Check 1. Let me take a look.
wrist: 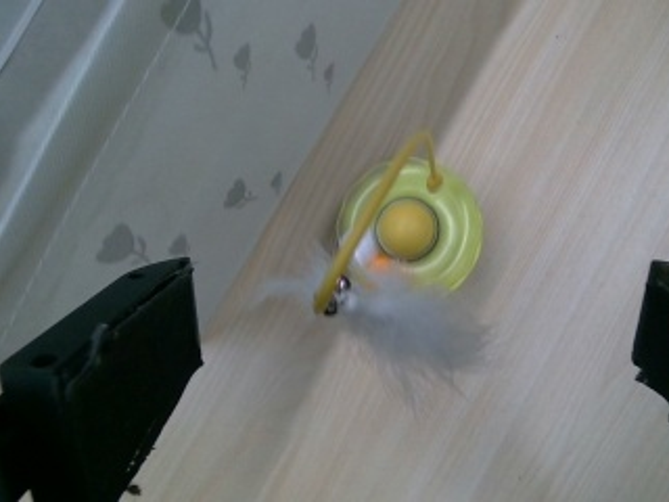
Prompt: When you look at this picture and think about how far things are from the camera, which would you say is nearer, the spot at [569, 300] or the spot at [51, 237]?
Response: the spot at [51, 237]

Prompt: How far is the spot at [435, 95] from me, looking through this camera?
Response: roughly 320 mm

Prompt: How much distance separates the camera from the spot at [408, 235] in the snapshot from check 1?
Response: roughly 271 mm

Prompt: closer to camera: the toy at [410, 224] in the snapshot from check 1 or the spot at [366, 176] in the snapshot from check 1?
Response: the toy at [410, 224] in the snapshot from check 1

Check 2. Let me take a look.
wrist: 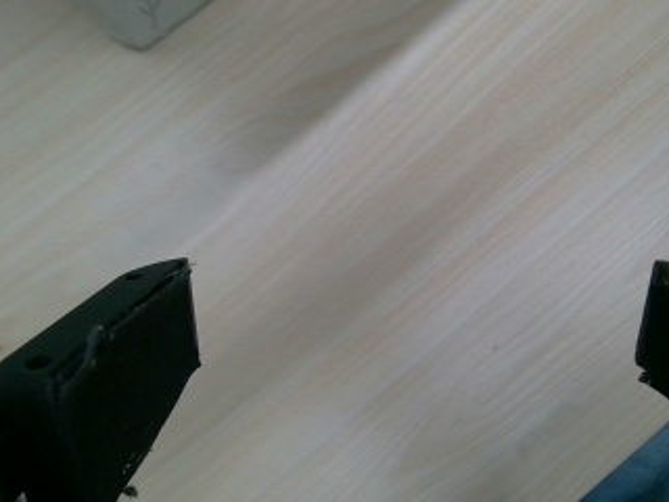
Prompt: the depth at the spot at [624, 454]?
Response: roughly 217 mm

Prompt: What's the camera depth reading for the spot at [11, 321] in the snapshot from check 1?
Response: roughly 172 mm

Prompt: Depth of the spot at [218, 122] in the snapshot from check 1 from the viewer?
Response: roughly 217 mm

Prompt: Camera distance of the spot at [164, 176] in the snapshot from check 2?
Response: roughly 246 mm

